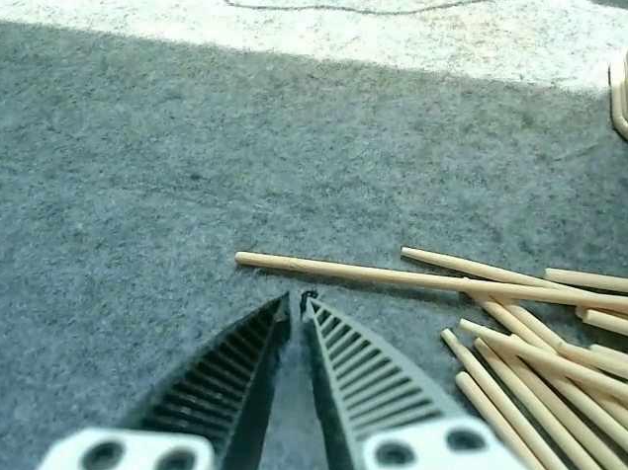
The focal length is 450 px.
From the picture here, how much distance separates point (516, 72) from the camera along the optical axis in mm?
252

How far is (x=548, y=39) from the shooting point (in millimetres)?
264

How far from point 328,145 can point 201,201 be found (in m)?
0.073

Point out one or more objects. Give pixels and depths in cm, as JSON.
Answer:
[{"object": "chopstick", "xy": [392, 274], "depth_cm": 18.9}]

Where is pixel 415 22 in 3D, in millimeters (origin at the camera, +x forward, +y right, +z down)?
(281, 64, -133)

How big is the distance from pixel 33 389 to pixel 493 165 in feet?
0.759

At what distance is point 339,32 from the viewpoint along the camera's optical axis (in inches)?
11.16

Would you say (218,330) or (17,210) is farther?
(17,210)

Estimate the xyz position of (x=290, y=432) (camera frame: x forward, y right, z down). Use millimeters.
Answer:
(169, -9, 75)

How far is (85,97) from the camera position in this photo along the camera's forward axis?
0.895ft

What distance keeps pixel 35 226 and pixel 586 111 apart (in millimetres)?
290

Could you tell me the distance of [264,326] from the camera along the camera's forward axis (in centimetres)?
11.9

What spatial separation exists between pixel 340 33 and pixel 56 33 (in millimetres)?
197

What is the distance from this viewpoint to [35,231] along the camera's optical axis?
226 millimetres

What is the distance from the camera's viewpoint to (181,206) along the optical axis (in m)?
0.225

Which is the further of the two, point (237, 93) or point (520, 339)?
point (237, 93)

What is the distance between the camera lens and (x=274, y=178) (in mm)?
229
